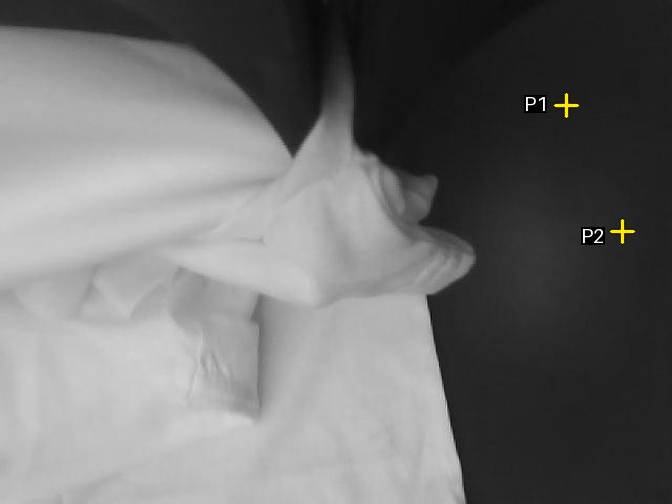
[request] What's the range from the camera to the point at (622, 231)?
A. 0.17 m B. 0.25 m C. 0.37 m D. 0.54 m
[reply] B
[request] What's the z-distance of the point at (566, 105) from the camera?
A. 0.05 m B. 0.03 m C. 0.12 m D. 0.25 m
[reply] D
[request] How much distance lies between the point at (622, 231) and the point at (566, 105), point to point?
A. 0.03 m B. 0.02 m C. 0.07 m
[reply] C
